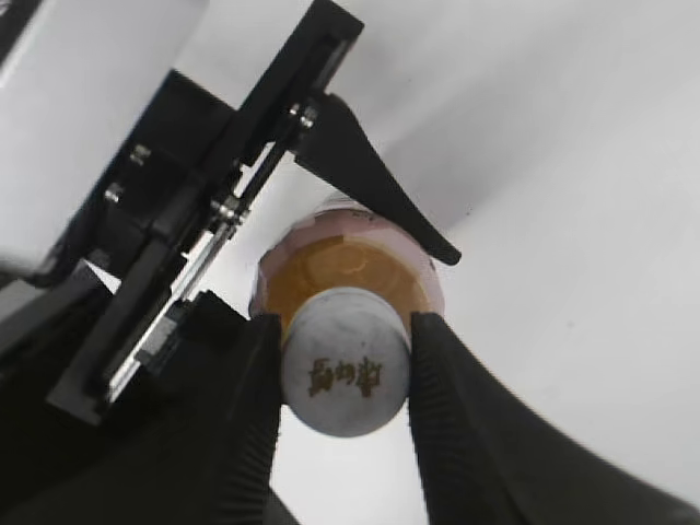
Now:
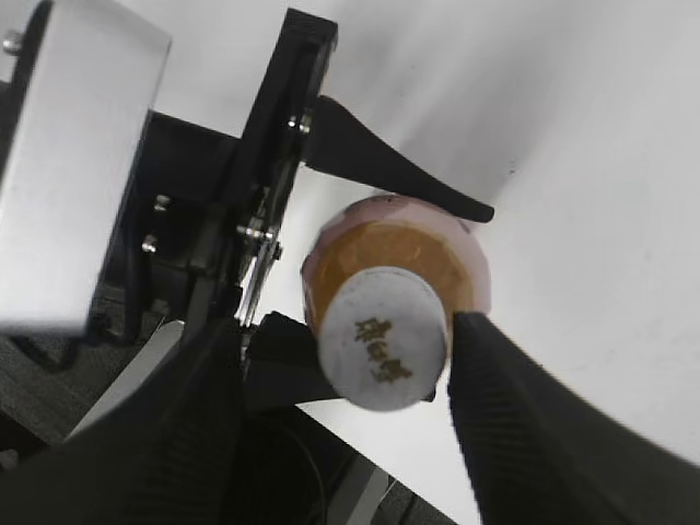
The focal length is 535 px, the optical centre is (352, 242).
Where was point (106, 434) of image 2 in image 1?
on the gripper
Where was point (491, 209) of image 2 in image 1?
[458, 253]
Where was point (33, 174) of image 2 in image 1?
[31, 92]
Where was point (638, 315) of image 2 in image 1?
[540, 377]
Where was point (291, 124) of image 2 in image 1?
[292, 112]
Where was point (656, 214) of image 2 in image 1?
[582, 291]
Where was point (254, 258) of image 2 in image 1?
[208, 233]
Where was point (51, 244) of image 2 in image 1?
[29, 173]
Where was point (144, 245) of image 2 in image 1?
[108, 193]
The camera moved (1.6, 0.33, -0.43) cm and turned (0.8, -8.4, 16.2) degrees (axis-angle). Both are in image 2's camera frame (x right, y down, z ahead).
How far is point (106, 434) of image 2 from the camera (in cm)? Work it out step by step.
Match in image 1: it moves with the camera, so can't triangulate
Estimated depth ≈ 7.5 cm
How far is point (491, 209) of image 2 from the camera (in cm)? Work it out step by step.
Match in image 1: (458, 253)
Lens distortion: small
Corrected for the turn = (458, 253) rotated by (-0.8, 8.4, -16.2) degrees = (541, 218)
Shift in x = 541 - 491 = 50 px
Pixels from centre = 541 - 352 = 189 px
Depth = (focal length × move right - pixels from centre × move ahead) / shift = (535 × 1.6 - 189 × (-0.43)) / 50 = (856 - (-81.27)) / 50 = 937.27 / 50 = 18.7 cm
